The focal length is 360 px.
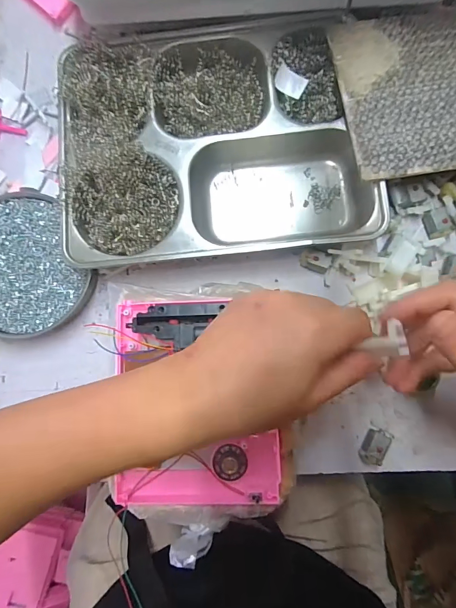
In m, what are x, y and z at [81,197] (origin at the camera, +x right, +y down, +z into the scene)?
(-0.131, -0.095, 0.324)

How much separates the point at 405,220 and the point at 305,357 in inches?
9.12

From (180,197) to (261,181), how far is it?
8.4 cm

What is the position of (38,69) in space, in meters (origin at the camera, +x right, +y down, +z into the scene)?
(-0.201, -0.249, 0.384)

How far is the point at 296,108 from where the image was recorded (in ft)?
1.100

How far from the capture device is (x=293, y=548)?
37.8 centimetres

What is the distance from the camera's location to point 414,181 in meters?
0.333

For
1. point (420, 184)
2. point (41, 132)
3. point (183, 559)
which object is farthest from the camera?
point (41, 132)

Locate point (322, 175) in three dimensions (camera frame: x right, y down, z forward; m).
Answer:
(0.091, -0.124, 0.349)

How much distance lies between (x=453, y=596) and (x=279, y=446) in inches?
22.99

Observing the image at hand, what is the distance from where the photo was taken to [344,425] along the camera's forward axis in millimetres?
328

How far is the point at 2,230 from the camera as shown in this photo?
13.73 inches

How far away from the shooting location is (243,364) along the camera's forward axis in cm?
19.1

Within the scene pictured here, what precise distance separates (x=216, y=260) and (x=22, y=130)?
247 mm

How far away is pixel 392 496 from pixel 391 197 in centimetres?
88.3

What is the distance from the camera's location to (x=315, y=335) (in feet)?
0.615

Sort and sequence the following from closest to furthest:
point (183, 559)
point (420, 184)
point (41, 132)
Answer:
point (183, 559)
point (420, 184)
point (41, 132)

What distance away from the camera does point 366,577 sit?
1.223 ft

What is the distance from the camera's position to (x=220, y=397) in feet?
0.609

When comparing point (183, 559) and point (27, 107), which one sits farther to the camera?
point (27, 107)

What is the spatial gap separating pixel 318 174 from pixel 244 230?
3.53 inches

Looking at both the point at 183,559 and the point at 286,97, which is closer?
the point at 183,559

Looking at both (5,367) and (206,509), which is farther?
(5,367)
